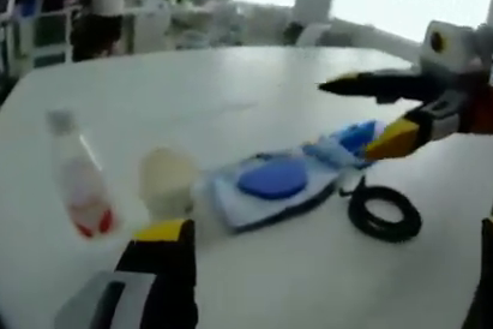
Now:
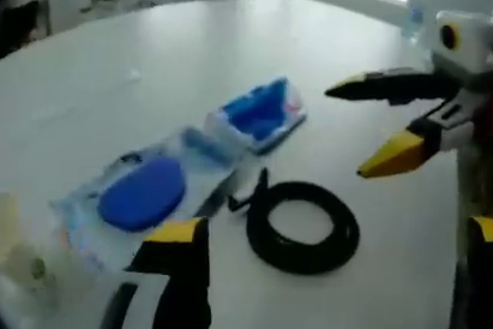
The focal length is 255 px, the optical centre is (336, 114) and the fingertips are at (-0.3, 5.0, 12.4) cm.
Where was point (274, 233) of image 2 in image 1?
[369, 212]
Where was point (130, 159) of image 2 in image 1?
[262, 156]
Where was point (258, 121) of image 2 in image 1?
[357, 146]
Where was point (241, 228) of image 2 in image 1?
[346, 208]
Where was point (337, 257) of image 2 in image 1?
[406, 233]
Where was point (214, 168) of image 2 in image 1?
[328, 170]
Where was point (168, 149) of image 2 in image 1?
[292, 154]
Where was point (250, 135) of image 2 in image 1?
[352, 153]
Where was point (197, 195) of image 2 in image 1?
[317, 184]
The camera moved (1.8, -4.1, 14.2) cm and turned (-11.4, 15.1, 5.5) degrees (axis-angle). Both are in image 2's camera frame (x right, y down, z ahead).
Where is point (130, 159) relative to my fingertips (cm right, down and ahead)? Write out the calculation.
Match in image 1: (262, 156)
Lens distortion: too large to triangulate
Depth by eye ≈ 21.8 cm
Right of the camera ≈ -23.7 cm
Down from the camera ≈ 5.1 cm
Offset = (right, down, depth) - fingertips = (-23.7, 5.1, 21.8) - (-0.3, 5.0, 12.4) = (-23.4, 0.1, 9.4) cm
If I closed now, would that point be between the fingertips? no
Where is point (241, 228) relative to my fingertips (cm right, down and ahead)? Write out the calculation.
Match in image 1: (346, 208)
Lens distortion: too large to triangulate
Depth by eye ≈ 20.9 cm
Right of the camera ≈ -8.9 cm
Down from the camera ≈ 10.6 cm
Offset = (right, down, depth) - fingertips = (-8.9, 10.6, 20.9) - (-0.3, 5.0, 12.4) = (-8.6, 5.6, 8.5) cm
If I closed now, would that point be between the fingertips? no
